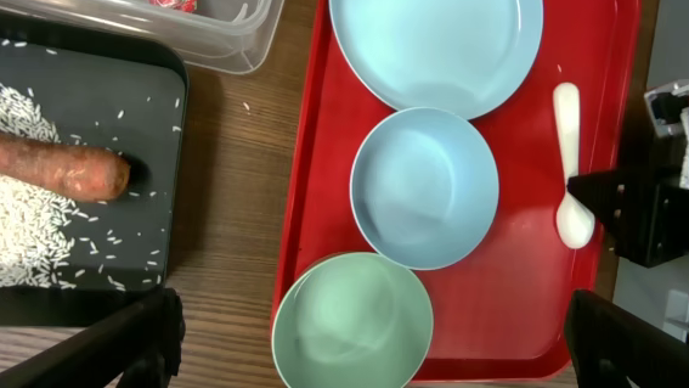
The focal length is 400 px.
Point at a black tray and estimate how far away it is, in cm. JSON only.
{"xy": [107, 71], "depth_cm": 27.2}
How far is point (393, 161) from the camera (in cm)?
32.2
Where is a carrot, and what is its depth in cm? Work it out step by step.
Location: (78, 170)
Opposite edges: (52, 190), (60, 145)
Size in the image = √((60 − 52)² + (190 − 145)²) = 46 px
True size ≈ 2.8 cm
Depth = focal length × true size ÷ size in the image = 400 × 2.8 ÷ 46 = 24.3 cm
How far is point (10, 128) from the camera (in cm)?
25.9
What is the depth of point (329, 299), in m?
0.320
